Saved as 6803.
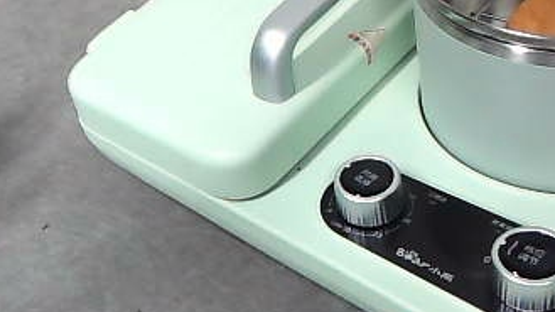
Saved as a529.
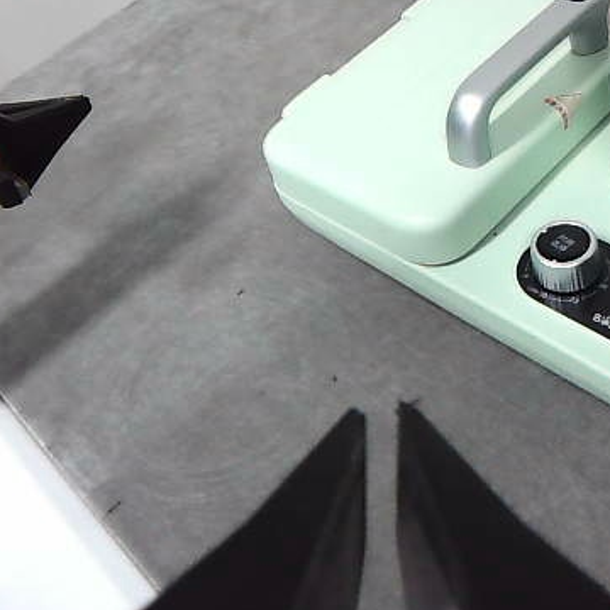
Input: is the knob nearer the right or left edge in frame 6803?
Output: right
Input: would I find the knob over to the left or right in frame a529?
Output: right
